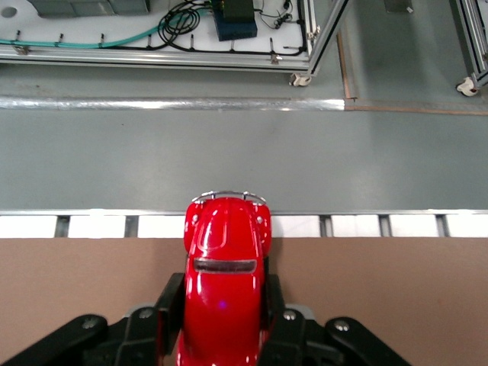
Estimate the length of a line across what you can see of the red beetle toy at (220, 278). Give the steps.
Physical size ~ 3.6 cm
Opposite edges: (185, 277), (264, 281)
Size in pixels = sqrt((264 - 185)**2 + (281 - 277)**2) = 79 px
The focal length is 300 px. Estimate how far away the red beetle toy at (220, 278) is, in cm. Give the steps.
Depth = focal length * physical size / size in pixels = 300 * 3.6 / 79 = 13.7 cm
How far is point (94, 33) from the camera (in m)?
0.947
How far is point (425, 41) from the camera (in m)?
1.191
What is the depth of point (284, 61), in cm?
97.5
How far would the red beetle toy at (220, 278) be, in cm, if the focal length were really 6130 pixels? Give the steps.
Depth = focal length * physical size / size in pixels = 6130 * 3.6 / 79 = 279.3 cm
